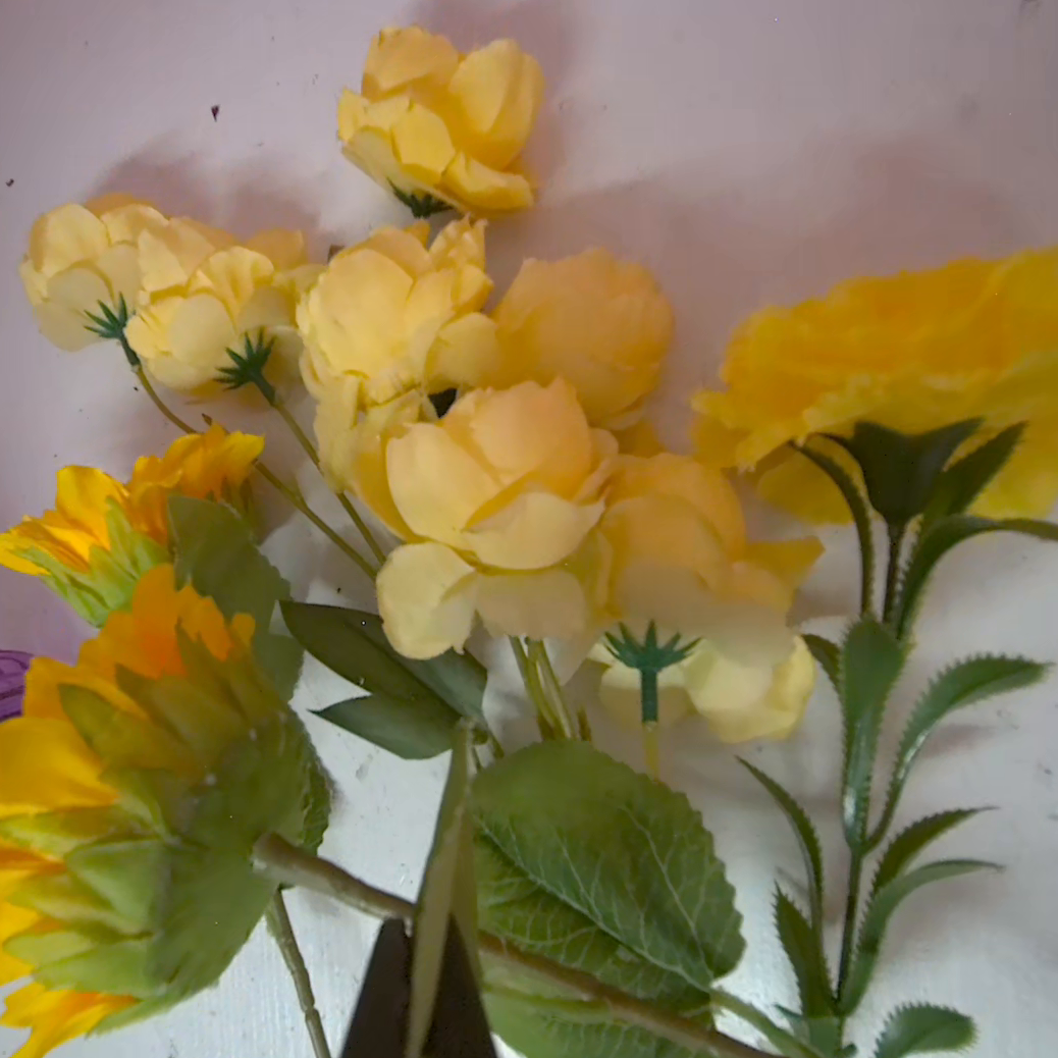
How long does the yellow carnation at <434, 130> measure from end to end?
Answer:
0.052 meters.
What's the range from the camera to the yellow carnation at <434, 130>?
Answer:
0.165 meters.
